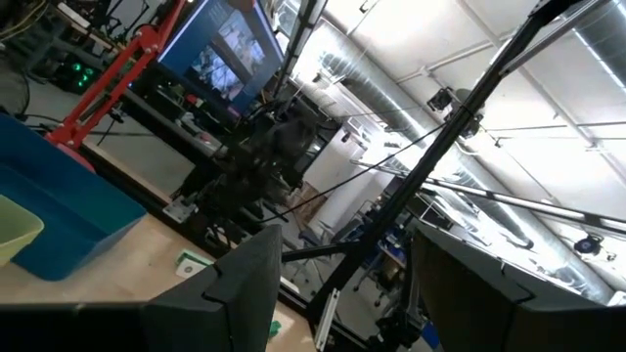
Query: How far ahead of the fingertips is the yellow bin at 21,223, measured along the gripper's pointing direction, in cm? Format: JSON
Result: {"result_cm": 19.3}
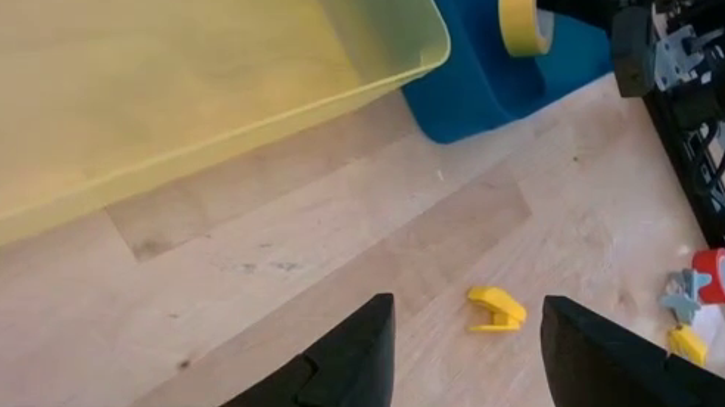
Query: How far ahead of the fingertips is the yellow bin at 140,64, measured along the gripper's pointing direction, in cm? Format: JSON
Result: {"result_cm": 13.0}
